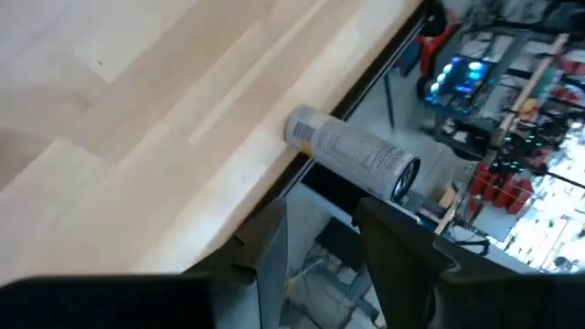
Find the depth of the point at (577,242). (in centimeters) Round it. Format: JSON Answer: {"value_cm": 327}
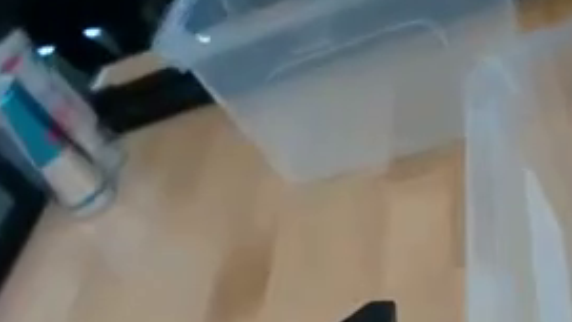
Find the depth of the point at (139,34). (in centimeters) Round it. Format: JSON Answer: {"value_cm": 267}
